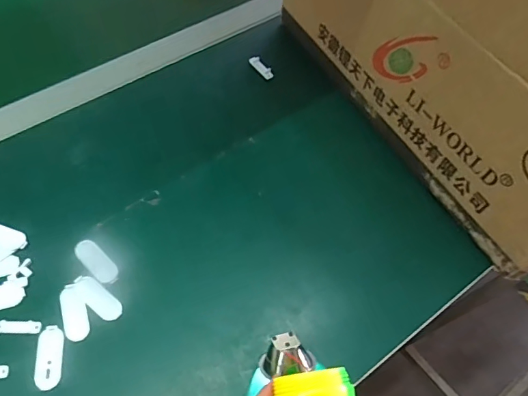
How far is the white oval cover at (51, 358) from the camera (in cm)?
34.4
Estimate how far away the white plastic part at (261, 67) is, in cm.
50.2
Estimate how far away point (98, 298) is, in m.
0.365
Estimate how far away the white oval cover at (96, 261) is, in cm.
38.0
